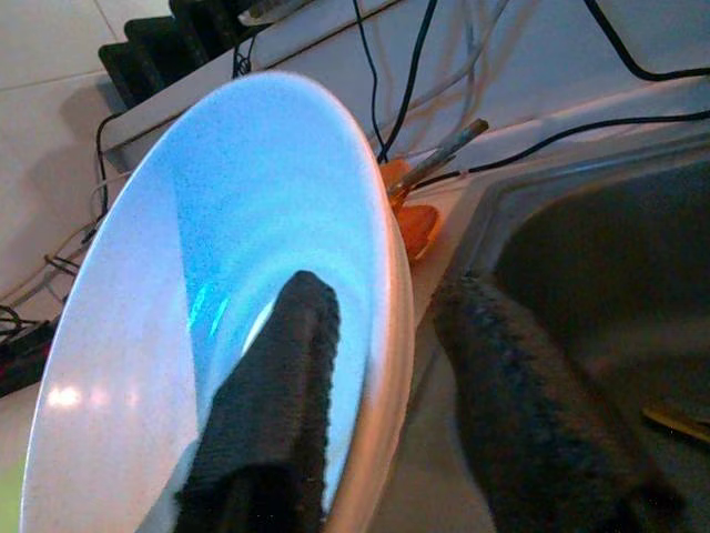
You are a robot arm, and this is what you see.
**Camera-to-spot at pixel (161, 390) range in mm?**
About 184 millimeters

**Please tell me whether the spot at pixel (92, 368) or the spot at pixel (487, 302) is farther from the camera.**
The spot at pixel (92, 368)

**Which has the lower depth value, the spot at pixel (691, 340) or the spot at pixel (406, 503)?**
The spot at pixel (406, 503)

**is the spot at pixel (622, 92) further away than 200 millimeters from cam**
Yes

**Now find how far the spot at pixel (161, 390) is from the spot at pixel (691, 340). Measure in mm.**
About 440 millimeters

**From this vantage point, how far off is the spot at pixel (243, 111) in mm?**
About 152 millimeters

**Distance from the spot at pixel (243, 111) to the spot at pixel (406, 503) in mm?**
About 162 millimeters

